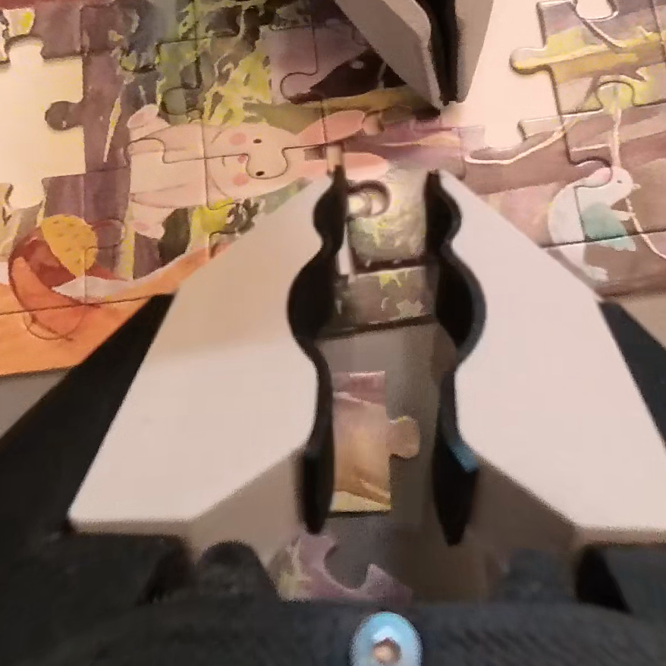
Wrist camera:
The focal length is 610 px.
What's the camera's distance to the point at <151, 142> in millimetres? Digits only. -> 159
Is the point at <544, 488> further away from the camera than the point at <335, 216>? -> no
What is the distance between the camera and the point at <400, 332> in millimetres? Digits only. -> 151
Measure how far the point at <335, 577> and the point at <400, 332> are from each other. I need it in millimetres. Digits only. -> 56
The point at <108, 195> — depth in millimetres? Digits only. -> 160
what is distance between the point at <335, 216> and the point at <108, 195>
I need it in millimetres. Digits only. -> 71
